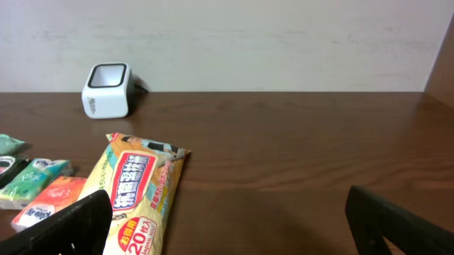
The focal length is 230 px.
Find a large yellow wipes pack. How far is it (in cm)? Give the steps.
Location: (136, 172)
Endpoints: (85, 184), (170, 208)
Apparent size = √((170 - 85)² + (208 - 184)²) = 88 px
True size ≈ 11.0 cm
Distance from the camera = focal length × true size / apparent size = 230 × 11.0 / 88 = 28.8 cm
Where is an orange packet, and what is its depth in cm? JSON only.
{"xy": [59, 195], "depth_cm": 27.4}
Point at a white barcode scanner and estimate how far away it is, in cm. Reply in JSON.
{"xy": [108, 92], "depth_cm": 46.3}
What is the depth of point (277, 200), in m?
0.305
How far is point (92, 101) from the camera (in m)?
0.464
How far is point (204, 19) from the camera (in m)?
0.523
